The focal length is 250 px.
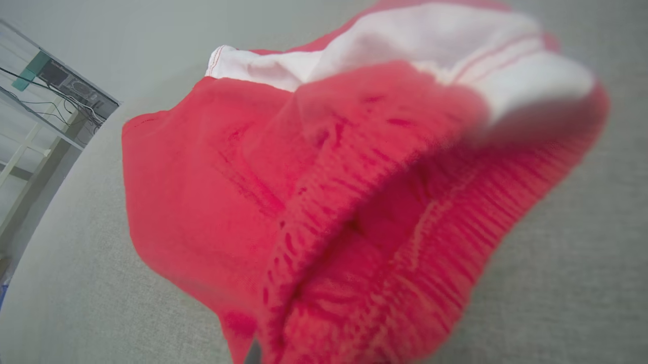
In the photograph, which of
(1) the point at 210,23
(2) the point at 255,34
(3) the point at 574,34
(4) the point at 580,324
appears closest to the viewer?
(4) the point at 580,324

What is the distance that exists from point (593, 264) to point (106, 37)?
3.498ft

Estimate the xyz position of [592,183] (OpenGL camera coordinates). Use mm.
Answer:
(93, 7, -83)

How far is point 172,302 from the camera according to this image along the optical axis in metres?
0.150

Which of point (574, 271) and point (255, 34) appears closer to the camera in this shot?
point (574, 271)

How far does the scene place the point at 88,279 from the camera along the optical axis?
0.717ft

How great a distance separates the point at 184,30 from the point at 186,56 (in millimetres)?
80

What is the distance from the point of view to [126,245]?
0.203 meters

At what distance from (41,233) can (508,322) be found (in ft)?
1.913

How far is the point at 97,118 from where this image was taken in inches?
51.95

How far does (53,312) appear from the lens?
237mm

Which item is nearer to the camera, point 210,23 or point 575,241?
point 575,241

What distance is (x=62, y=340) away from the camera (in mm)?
211

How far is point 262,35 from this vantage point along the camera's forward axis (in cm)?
27.0

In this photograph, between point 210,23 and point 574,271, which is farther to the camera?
point 210,23

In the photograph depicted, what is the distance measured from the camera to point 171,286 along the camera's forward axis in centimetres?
15.5

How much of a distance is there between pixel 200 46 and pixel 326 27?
2.048ft

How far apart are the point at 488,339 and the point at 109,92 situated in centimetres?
130.0

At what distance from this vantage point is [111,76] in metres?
0.842

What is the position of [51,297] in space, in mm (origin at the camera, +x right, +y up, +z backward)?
(-291, -101, -253)

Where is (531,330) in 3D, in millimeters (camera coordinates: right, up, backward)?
(61, -38, -71)

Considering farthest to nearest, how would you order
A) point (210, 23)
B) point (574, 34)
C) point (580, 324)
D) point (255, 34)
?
1. point (210, 23)
2. point (255, 34)
3. point (574, 34)
4. point (580, 324)

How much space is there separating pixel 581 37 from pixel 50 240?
21.46 inches
